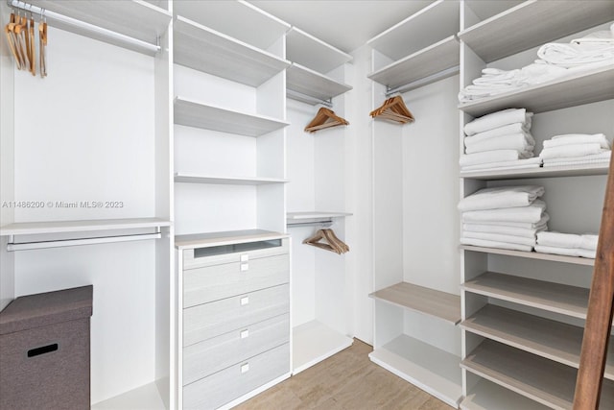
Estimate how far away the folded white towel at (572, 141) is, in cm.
124.7
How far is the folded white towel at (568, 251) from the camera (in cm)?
130.3
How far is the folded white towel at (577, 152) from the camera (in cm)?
125.4
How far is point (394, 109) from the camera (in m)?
2.16
